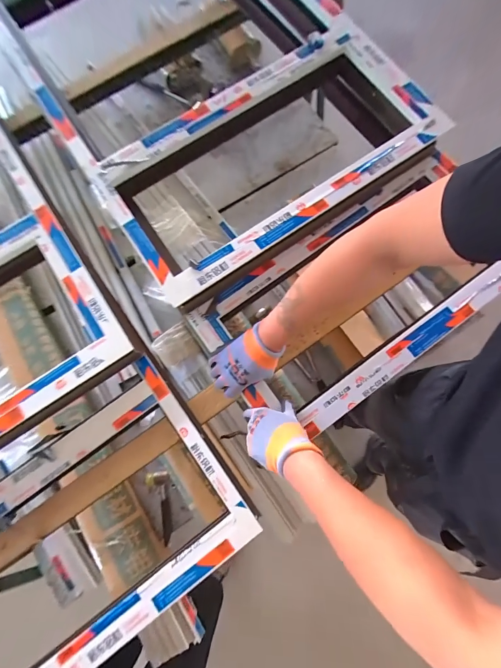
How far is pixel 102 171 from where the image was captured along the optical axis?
0.588 m

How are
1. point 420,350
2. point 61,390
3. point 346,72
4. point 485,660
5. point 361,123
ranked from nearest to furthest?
point 485,660, point 61,390, point 420,350, point 346,72, point 361,123

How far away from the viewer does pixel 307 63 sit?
635mm

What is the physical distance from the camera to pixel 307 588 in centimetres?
158.6

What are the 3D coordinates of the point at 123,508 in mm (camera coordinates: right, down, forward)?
(-304, 418, 727)

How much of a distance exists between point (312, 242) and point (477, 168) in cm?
35.4

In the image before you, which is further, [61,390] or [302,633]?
[302,633]

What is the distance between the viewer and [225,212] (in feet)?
3.058

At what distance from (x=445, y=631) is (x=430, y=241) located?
361 mm

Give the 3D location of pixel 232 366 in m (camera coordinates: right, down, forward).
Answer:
(-0.032, 0.057, 0.534)

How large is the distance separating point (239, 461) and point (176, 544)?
0.270m

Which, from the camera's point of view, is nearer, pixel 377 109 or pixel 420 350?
pixel 420 350

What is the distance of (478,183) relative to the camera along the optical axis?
0.915 ft

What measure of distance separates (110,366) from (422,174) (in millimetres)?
755

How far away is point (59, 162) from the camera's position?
0.941 meters

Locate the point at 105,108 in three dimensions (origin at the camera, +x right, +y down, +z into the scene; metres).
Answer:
(-0.492, -0.767, 1.032)

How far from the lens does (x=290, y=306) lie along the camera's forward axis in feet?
1.586

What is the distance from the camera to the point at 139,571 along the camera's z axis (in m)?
0.691

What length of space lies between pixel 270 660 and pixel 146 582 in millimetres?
1424

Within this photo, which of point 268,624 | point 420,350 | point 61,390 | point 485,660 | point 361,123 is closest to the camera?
point 485,660

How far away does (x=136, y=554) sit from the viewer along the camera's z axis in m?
0.705

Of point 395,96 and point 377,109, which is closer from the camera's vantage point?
point 395,96

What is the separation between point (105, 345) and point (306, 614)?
181.8 centimetres
